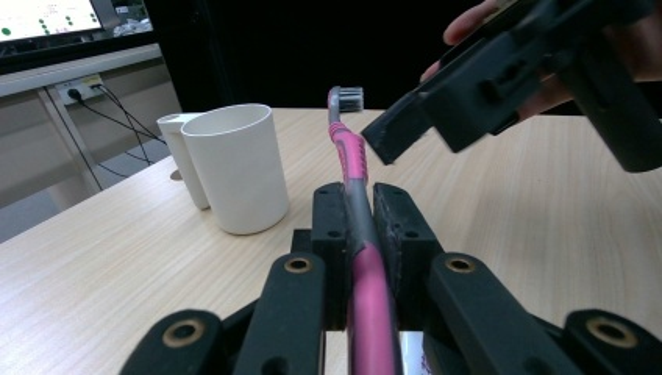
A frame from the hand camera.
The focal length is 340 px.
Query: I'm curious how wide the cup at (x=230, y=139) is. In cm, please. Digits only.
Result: 6.6
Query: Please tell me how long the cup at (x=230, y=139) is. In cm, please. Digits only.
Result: 11.6
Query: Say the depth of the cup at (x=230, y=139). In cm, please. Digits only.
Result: 25.2
